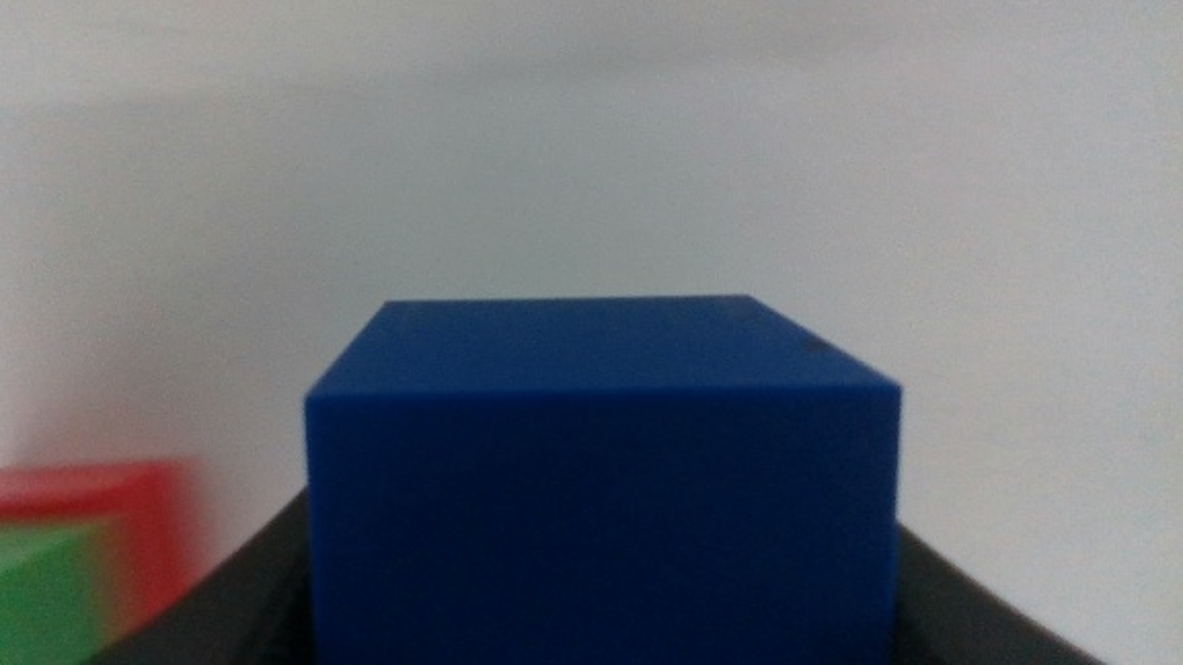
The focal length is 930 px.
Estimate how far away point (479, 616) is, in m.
0.10
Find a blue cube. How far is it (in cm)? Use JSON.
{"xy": [600, 468], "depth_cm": 10.0}
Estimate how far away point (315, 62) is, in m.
0.25
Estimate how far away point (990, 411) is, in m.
0.26
